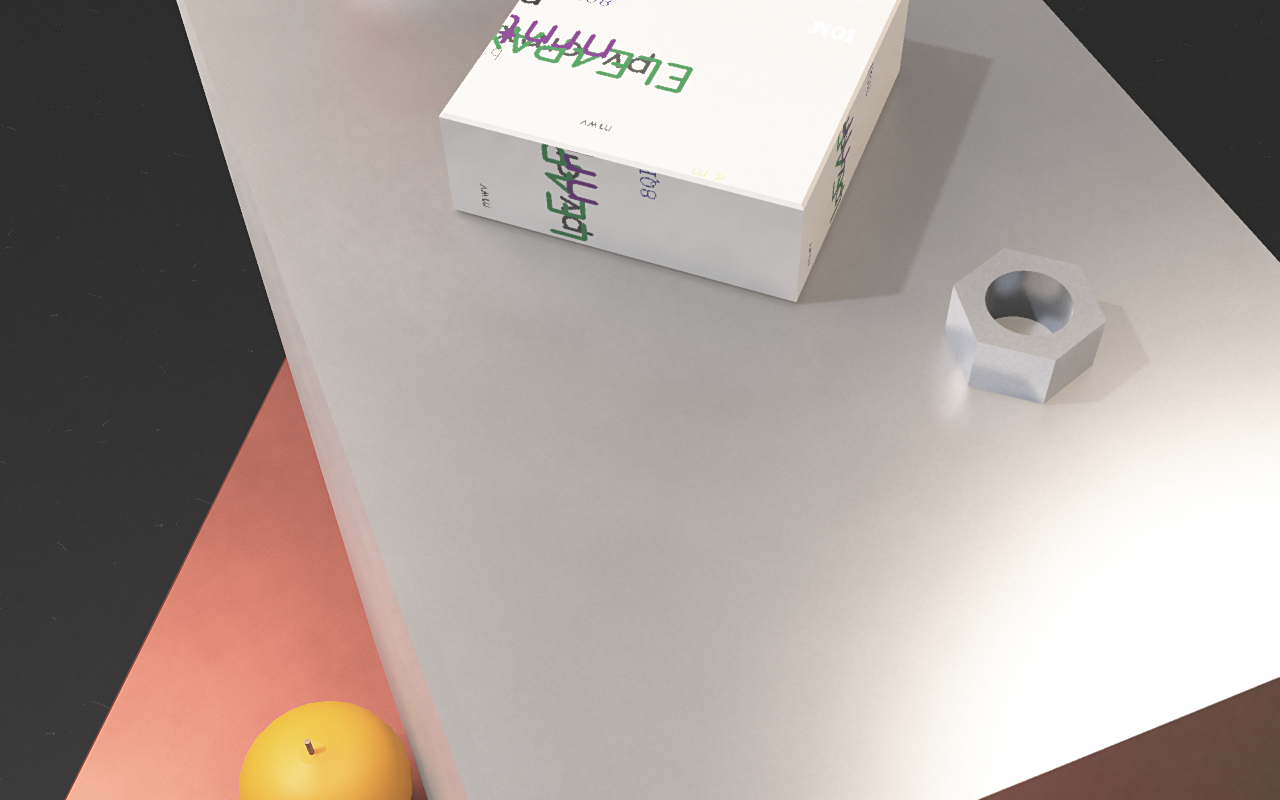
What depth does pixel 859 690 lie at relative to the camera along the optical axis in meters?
0.271

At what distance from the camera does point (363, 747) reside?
2.176 feet

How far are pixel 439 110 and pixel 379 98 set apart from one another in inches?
0.59

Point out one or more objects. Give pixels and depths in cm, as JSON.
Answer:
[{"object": "nut", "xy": [1029, 298], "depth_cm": 31.7}]

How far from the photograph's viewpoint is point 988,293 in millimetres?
312

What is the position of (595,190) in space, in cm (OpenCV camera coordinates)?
(-0.9, -4.3, 32.2)

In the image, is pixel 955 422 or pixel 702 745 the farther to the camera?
pixel 955 422

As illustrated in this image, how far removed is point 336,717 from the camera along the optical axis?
2.203 feet

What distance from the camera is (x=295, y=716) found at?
67.3 centimetres

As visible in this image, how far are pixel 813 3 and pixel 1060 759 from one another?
0.552 feet

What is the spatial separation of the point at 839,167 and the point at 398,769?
0.424 meters

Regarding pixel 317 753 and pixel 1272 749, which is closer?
pixel 1272 749

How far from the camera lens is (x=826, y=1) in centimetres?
34.2

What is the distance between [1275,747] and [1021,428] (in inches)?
3.02

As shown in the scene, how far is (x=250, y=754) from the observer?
0.670 meters

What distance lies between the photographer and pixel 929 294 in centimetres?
32.6

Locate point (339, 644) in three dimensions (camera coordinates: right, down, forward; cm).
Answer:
(-14.5, 11.8, 76.6)

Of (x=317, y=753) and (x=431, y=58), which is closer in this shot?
(x=431, y=58)
